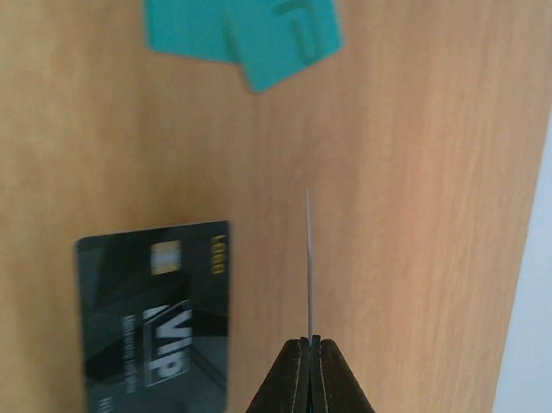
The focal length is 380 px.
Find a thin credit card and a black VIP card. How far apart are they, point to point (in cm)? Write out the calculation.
Thin credit card: at (282, 33), depth ≈ 14.1 cm
Black VIP card: at (153, 285), depth ≈ 12.7 cm
Gap in the image plane ≈ 10.1 cm
Depth gap = 14.1 - 12.7 = 1.4 cm
Distance = √(gap in the image plane² + depth gap²) = √(10.1² + 1.4²) = 10.2 cm
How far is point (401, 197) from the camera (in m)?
0.227
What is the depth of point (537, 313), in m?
0.458
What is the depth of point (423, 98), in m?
0.220
